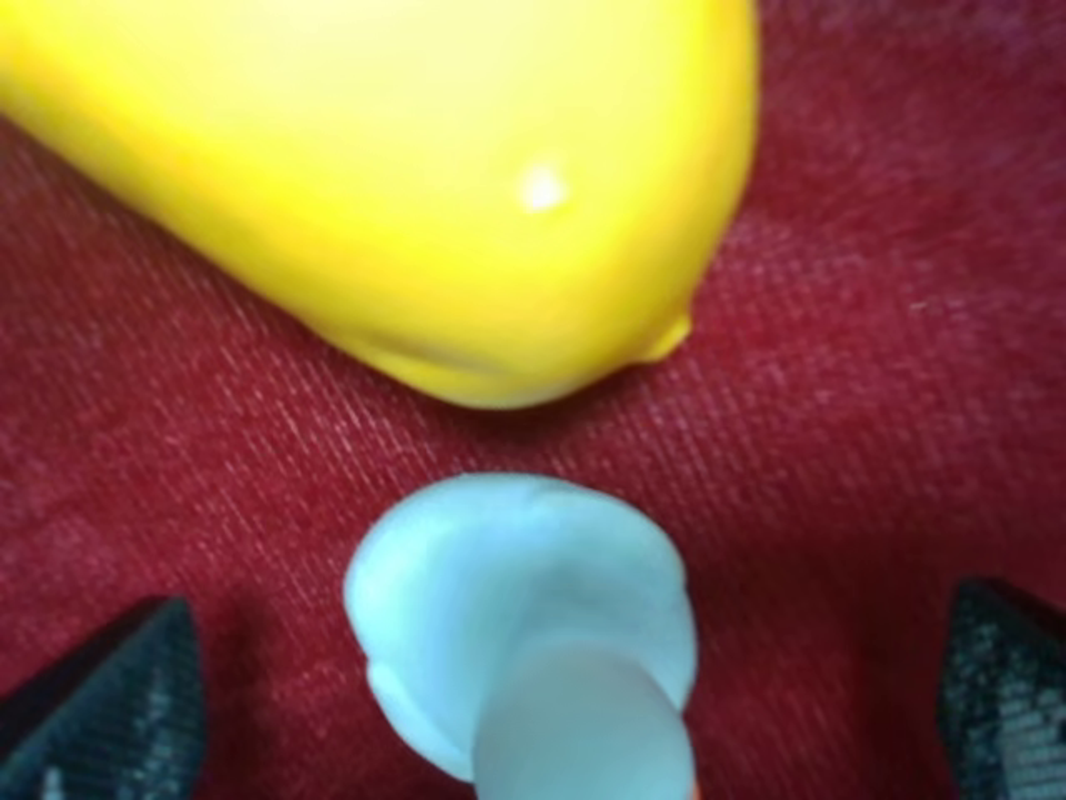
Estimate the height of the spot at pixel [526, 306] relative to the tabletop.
2.0 inches.
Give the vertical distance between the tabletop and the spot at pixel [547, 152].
2.1 inches.
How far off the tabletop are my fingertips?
1.2 inches.
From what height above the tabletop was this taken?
5.2 inches.
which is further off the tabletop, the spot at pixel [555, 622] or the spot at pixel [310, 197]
The spot at pixel [310, 197].
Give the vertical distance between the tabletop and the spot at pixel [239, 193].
2.1 inches.
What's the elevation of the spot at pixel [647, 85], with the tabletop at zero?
2.0 inches.
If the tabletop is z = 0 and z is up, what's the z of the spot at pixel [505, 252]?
2.1 inches.
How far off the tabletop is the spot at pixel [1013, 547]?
0.0 inches.
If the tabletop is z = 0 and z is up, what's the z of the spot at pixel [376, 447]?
0.0 inches.
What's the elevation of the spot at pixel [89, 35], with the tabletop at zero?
2.2 inches.
